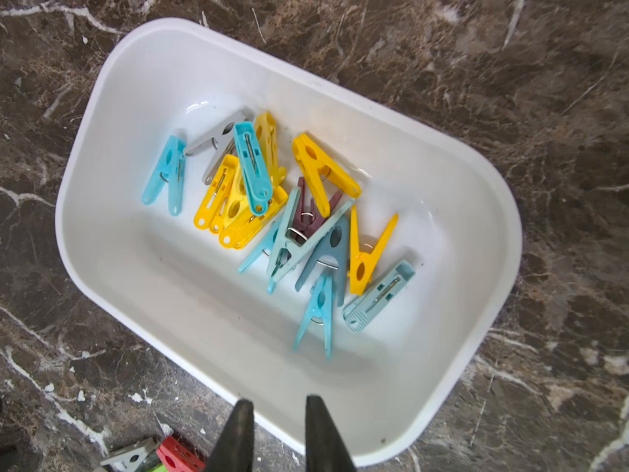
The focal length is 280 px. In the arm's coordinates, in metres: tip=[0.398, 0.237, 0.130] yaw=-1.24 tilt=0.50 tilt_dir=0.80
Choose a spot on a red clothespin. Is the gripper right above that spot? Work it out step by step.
Red clothespin: pixel (184, 466)
Where the gripper would land: (318, 322)
Offset right in the image ~ -0.107 m
Offset up in the image ~ -0.115 m
Image right, in the arm's axes = (cos(yaw), sin(yaw)) = (cos(-1.24), sin(-1.24)) = (0.325, -0.946)
Image up, in the arm's axes = (-sin(yaw), cos(yaw)) = (0.946, 0.325)
Move = offset right * image right + offset up * image up = -0.107 * (0.325, -0.946) + (-0.115) * (0.946, 0.325) = (-0.144, 0.064) m
New position = tip + move = (0.398, 0.237) + (-0.144, 0.064) = (0.254, 0.301) m
Distance to move = sqrt((-0.144)**2 + 0.064**2) = 0.158 m
Lined up (within 0.02 m)? 0.158 >= 0.02, so no
